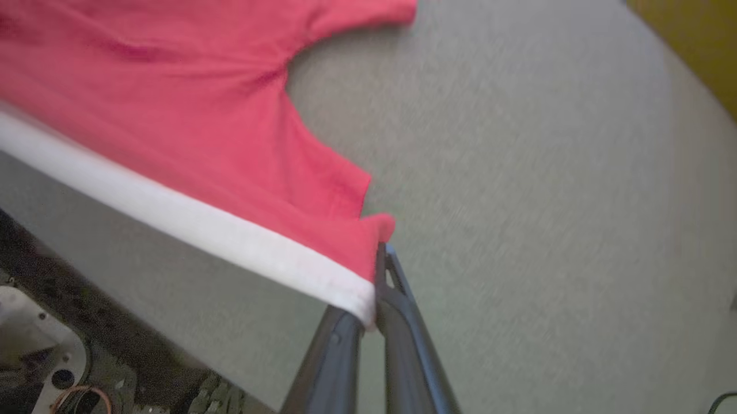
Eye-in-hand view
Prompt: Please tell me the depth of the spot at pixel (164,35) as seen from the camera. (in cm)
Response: around 17.5 cm

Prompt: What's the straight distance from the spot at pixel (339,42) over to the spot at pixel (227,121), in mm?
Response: around 102 mm

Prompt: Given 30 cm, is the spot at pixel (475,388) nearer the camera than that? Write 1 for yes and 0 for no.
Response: 1

